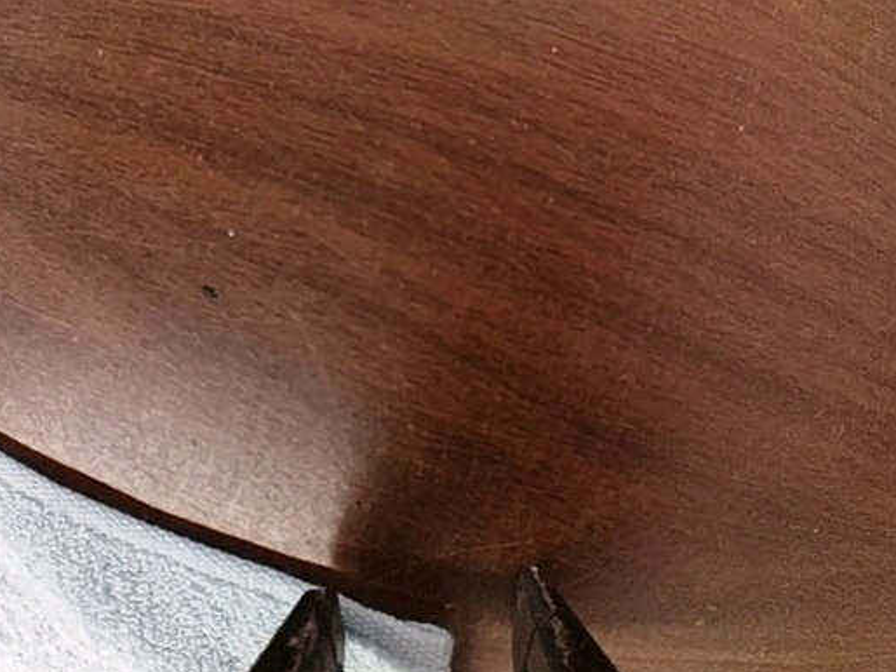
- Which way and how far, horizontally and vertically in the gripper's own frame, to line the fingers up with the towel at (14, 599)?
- 10 centimeters left, 2 centimeters down
